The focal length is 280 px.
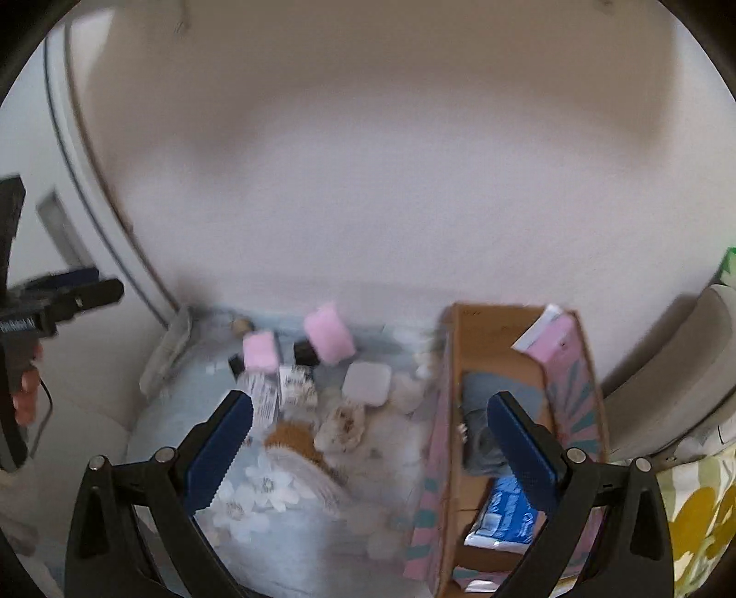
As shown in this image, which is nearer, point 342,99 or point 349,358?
point 342,99

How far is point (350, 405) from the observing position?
34.3 centimetres

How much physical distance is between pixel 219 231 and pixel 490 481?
1.444 feet

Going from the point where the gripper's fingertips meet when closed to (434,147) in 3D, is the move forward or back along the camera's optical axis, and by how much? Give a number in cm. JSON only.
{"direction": "forward", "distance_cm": 7.9}

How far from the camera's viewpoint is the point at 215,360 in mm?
406

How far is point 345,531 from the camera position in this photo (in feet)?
0.801

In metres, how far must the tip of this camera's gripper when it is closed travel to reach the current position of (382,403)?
0.229

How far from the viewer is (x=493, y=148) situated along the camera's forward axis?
0.650 ft

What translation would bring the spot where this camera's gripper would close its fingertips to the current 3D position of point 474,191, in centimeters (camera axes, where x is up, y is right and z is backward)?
(14.3, 9.3, -10.0)

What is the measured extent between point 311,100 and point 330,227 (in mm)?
131

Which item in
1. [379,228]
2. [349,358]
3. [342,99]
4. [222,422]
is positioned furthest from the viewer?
[349,358]

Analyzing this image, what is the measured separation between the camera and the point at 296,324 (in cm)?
39.6

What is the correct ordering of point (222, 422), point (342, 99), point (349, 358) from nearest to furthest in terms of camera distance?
point (222, 422), point (342, 99), point (349, 358)

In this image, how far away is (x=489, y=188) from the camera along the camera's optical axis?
22.5 cm

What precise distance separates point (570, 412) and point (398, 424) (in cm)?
21.0

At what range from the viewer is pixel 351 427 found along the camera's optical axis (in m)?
0.322

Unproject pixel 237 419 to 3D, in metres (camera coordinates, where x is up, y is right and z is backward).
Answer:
(-0.040, -0.048, -0.088)

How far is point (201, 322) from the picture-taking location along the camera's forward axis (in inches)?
17.61

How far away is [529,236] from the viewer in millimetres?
249

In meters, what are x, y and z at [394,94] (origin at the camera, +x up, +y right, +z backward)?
(0.172, 0.019, -0.180)

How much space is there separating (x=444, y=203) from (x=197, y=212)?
0.289 m

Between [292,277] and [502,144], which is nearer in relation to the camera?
[502,144]

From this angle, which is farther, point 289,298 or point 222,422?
point 289,298

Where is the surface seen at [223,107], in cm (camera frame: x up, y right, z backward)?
(19.4, -14.2, -19.4)

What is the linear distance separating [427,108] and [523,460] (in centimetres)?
23.9

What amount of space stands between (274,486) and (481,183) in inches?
15.71

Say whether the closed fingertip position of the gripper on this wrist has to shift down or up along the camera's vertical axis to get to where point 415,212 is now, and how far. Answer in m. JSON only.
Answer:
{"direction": "up", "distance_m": 0.128}
